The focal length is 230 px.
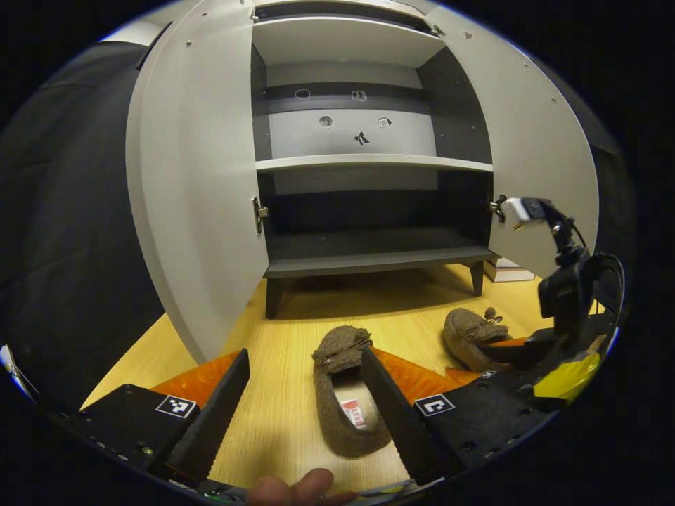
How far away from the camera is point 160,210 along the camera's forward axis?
0.362 feet

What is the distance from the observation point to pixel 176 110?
102mm

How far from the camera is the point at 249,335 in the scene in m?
0.364

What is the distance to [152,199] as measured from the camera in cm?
10.0

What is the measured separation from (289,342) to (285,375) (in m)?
0.080

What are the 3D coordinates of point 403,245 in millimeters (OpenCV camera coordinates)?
(137, -17, 450)

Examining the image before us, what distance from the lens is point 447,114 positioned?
453 mm

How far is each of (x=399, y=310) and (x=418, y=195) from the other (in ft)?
1.280

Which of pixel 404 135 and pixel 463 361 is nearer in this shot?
pixel 463 361

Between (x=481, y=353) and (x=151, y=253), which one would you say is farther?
(x=481, y=353)

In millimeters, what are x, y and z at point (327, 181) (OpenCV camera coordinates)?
(-24, -219, 580)

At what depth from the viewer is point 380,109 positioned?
529 mm

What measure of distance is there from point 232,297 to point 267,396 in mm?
167

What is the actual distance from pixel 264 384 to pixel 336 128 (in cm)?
67.6

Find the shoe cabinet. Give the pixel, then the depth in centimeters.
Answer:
(368, 263), 37.2 centimeters

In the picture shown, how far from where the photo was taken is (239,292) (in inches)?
9.70

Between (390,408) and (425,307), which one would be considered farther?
(425,307)

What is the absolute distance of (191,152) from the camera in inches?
5.48
